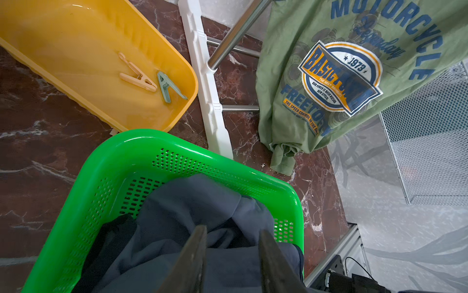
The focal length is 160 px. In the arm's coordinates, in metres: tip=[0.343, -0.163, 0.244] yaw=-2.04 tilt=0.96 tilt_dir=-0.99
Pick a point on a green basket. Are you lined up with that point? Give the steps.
Green basket: pixel (142, 158)
Going straight down, the gripper lands at: (155, 216)
Error right in the picture ≈ -0.035 m
Error up in the picture ≈ 0.079 m
Picture right, in the arm's axes = (cos(yaw), sin(yaw)) = (cos(-2.04), sin(-2.04)) = (-0.452, -0.892)
Picture up, in the arm's axes = (-sin(yaw), cos(yaw)) = (0.892, -0.452)
Move = error right × picture right + error up × picture up = -0.035 × (-0.452, -0.892) + 0.079 × (0.892, -0.452) = (0.086, -0.004) m
Goal = tip + move = (0.343, -0.163) + (0.086, -0.004) = (0.429, -0.167) m
Length of the move = √(0.086² + (-0.004)²) = 0.086 m
Lined up (within 0.02 m)? 0.086 ≥ 0.02, so no
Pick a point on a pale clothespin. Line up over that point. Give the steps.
Pale clothespin: pixel (142, 80)
Going straight down, the gripper lands at: (155, 216)
Error right in the picture ≈ -0.053 m
Error up in the picture ≈ 0.213 m
Picture right, in the arm's axes = (cos(yaw), sin(yaw)) = (cos(-2.04), sin(-2.04)) = (-0.452, -0.892)
Picture up, in the arm's axes = (-sin(yaw), cos(yaw)) = (0.892, -0.452)
Move = error right × picture right + error up × picture up = -0.053 × (-0.452, -0.892) + 0.213 × (0.892, -0.452) = (0.214, -0.049) m
Goal = tip + move = (0.343, -0.163) + (0.214, -0.049) = (0.557, -0.212) m
Length of the move = √(0.214² + (-0.049)²) = 0.220 m
Lined up before the move (within 0.02 m)? 0.220 ≥ 0.02, so no
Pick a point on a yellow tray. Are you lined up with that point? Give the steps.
Yellow tray: pixel (67, 38)
Going straight down, the gripper lands at: (155, 216)
Error right in the picture ≈ -0.160 m
Error up in the picture ≈ 0.245 m
Picture right, in the arm's axes = (cos(yaw), sin(yaw)) = (cos(-2.04), sin(-2.04)) = (-0.452, -0.892)
Picture up, in the arm's axes = (-sin(yaw), cos(yaw)) = (0.892, -0.452)
Move = error right × picture right + error up × picture up = -0.160 × (-0.452, -0.892) + 0.245 × (0.892, -0.452) = (0.291, 0.032) m
Goal = tip + move = (0.343, -0.163) + (0.291, 0.032) = (0.634, -0.131) m
Length of the move = √(0.291² + 0.032²) = 0.293 m
Lined up (within 0.02 m)? 0.293 ≥ 0.02, so no
